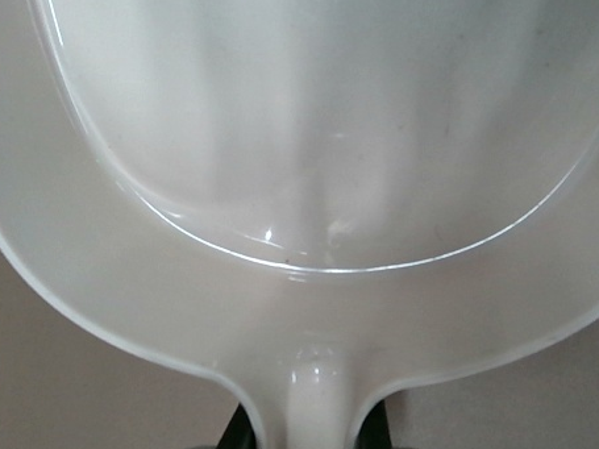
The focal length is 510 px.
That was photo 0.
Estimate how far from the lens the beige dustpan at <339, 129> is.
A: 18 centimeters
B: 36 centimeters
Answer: A: 18 centimeters
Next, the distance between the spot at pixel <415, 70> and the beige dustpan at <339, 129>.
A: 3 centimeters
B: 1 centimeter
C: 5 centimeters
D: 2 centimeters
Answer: A: 3 centimeters
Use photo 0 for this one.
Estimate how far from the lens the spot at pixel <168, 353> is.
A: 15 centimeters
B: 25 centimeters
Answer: A: 15 centimeters
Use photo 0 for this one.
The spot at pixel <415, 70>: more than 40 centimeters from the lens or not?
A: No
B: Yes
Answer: A: No
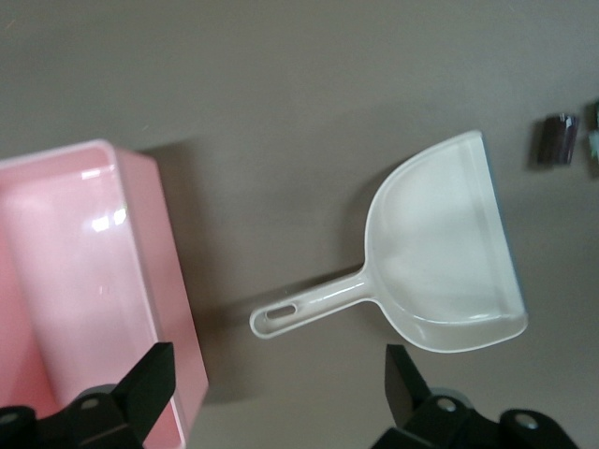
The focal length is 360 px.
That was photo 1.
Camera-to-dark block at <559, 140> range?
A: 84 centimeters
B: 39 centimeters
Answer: B: 39 centimeters
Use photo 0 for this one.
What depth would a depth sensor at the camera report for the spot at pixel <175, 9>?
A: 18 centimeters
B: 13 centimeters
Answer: A: 18 centimeters
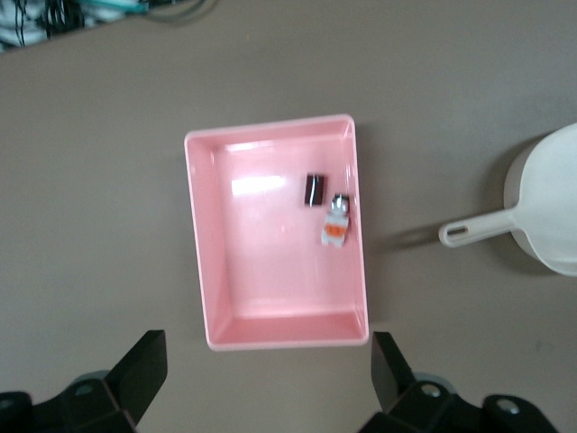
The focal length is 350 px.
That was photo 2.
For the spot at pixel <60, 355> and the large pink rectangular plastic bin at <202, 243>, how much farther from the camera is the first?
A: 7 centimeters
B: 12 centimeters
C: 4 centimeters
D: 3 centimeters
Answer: B: 12 centimeters
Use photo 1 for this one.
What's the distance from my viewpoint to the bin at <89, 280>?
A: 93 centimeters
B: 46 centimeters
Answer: B: 46 centimeters
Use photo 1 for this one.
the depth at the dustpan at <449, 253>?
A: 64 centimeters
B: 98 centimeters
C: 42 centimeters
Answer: C: 42 centimeters
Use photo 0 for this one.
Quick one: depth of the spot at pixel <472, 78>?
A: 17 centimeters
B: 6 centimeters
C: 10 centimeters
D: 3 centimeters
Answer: A: 17 centimeters
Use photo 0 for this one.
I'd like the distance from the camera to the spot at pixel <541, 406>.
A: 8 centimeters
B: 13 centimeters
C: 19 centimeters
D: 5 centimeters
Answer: C: 19 centimeters
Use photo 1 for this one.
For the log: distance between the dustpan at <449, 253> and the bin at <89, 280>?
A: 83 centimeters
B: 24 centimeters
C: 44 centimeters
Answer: C: 44 centimeters
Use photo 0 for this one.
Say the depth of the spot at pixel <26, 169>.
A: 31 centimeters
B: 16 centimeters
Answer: B: 16 centimeters
